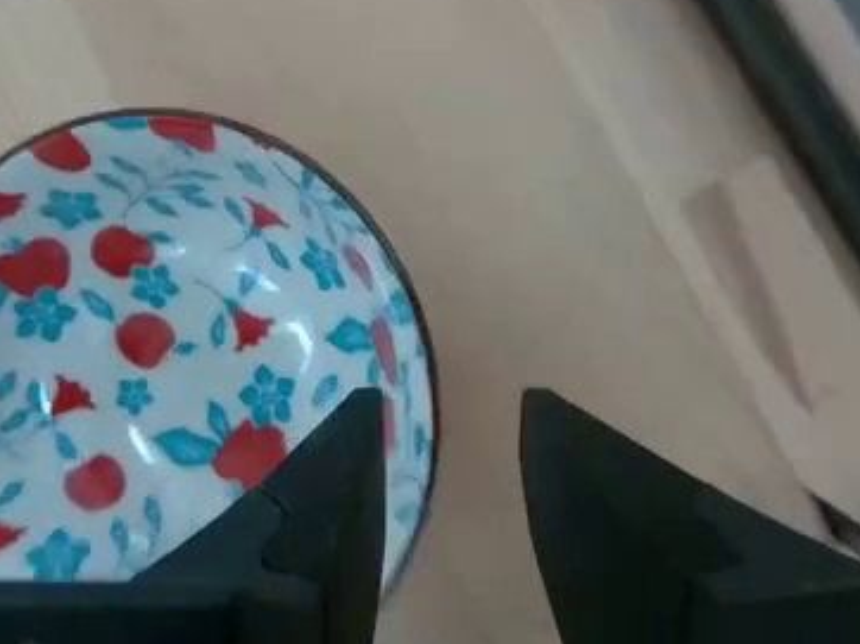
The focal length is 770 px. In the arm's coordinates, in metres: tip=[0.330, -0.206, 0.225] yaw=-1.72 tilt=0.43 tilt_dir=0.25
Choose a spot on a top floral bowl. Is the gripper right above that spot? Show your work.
Top floral bowl: pixel (155, 302)
Where the gripper would land: (482, 369)
Offset right in the picture ≈ -0.074 m
Offset up in the picture ≈ 0.016 m
Picture right, in the arm's axes = (cos(yaw), sin(yaw)) = (cos(-1.72), sin(-1.72)) = (-0.149, -0.989)
Picture up, in the arm's axes = (-sin(yaw), cos(yaw)) = (0.989, -0.149)
Move = offset right × picture right + offset up × picture up = -0.074 × (-0.149, -0.989) + 0.016 × (0.989, -0.149) = (0.027, 0.071) m
Goal = tip + move = (0.330, -0.206) + (0.027, 0.071) = (0.357, -0.135) m
Distance to move = √(0.027² + 0.071²) = 0.076 m
Lined up (within 0.02 m)? 0.076 ≥ 0.02, so no
